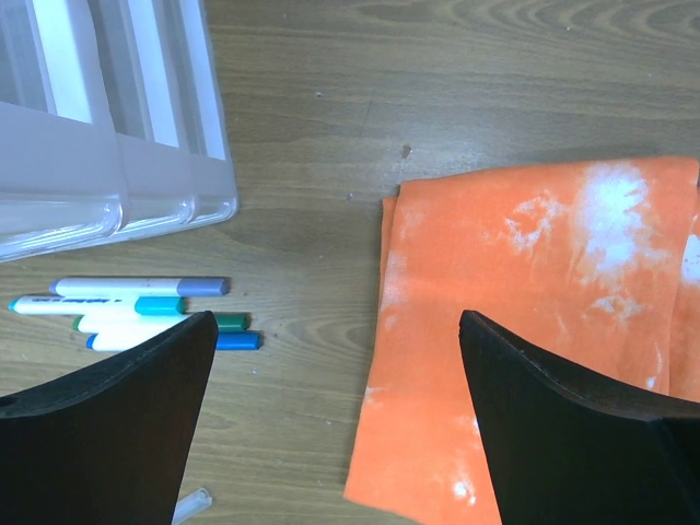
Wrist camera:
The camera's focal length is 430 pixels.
Tell me the distance between the camera and the orange cloth at <536, 328>.
=> 26.0 centimeters
Give the range difference of the spot at pixel <404, 506> relative to the spot at pixel <523, 354>.
=> 19.4 centimeters
The spot at pixel <545, 478> and the spot at pixel <315, 245>: how much farther off is the second one?
=> 20.8 centimeters
Compute the norm of the vector from the spot at pixel <302, 28> to the orange cloth at <536, 328>.
=> 23.8 centimeters
